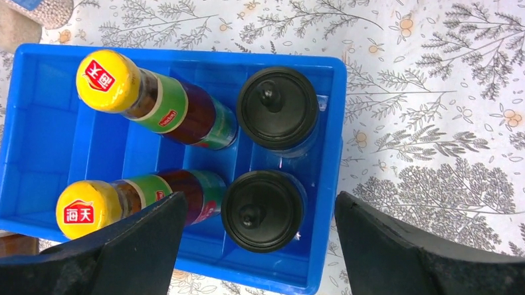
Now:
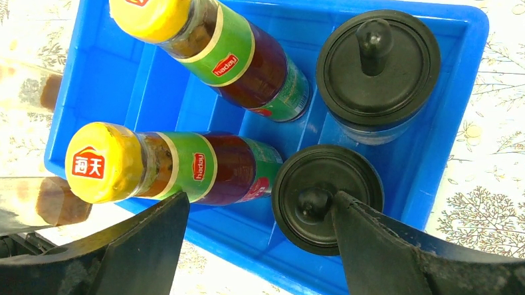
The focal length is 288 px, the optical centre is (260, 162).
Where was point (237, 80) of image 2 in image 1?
[178, 126]
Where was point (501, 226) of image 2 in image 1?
[390, 203]
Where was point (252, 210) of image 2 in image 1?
[205, 229]
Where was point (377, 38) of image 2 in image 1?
[269, 93]
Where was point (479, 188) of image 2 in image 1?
[372, 178]
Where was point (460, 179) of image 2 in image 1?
[359, 173]
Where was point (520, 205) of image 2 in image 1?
[399, 185]
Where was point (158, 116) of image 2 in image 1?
[105, 159]
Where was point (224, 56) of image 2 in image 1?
[166, 112]
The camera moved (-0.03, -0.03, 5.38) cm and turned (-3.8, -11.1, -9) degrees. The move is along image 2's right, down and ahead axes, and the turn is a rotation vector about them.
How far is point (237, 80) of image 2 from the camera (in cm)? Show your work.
Match in image 1: (178, 126)
Lens distortion: small
With the camera's turn undone = (178, 126) rotated by (3.8, 11.1, 9) degrees = (243, 100)
Shift in y = 100 - 80 = 20 px
Pixels from centre = 100 - 162 = -62 px
Depth = (focal length * move down - pixels from centre * move ahead) / shift = (288 * (-0.03) - (-62) * 5.38) / 20 = (-8.64 - (-333.56)) / 20 = 324.92 / 20 = 16.2 cm
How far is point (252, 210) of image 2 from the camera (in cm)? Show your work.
Match in image 1: (205, 229)
Lens distortion: small
With the camera's turn undone = (205, 229) rotated by (3.8, 11.1, 9) degrees = (254, 203)
Shift in y = 203 - 210 = -7 px, too small to triangulate
Depth by eye: about 29.0 cm
